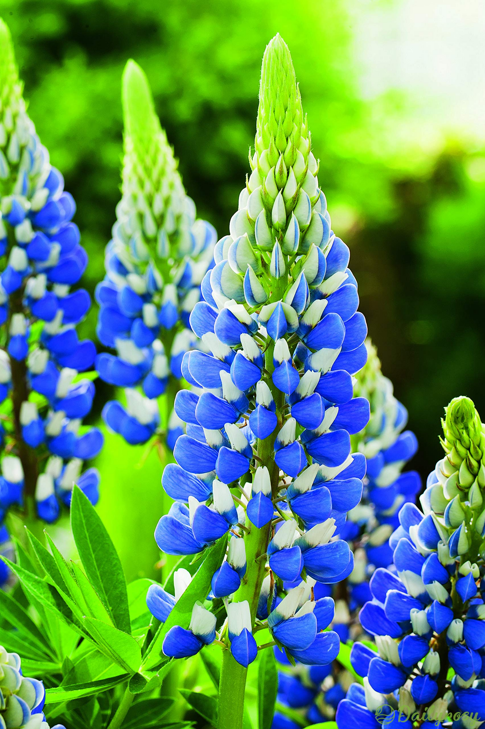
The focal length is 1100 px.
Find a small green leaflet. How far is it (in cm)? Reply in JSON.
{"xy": [188, 601], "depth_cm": 37.1}
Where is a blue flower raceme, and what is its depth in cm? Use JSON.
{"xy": [272, 408], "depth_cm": 37.5}
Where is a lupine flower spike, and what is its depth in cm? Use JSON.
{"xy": [148, 273], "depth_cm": 58.9}
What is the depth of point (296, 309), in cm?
37.4
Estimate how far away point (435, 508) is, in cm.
41.9
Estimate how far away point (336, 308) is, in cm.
38.5
